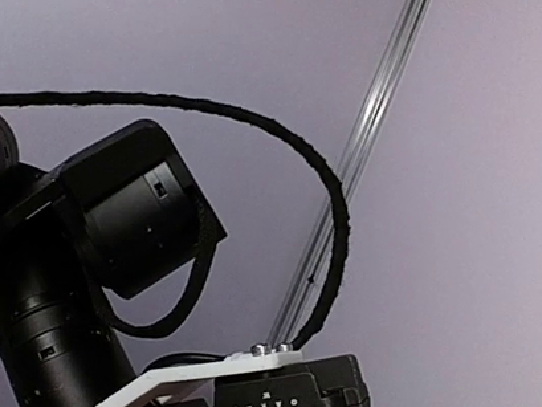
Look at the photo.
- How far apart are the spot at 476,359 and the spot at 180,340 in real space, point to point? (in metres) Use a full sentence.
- The spot at 180,340 lies at a distance from the spot at 476,359 of about 0.460 metres.
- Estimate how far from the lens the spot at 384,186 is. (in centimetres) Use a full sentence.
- In camera coordinates, the spot at 384,186 has a depth of 76.2 centimetres.
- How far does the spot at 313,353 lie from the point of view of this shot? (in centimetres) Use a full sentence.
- From the lens, the spot at 313,353 is about 80.0 centimetres away.
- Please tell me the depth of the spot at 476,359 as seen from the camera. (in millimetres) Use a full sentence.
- The spot at 476,359 sits 592 millimetres from the camera.
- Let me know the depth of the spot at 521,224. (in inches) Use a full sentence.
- The estimated depth of the spot at 521,224 from the camera is 23.1 inches.
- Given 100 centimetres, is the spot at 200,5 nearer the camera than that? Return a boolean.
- true
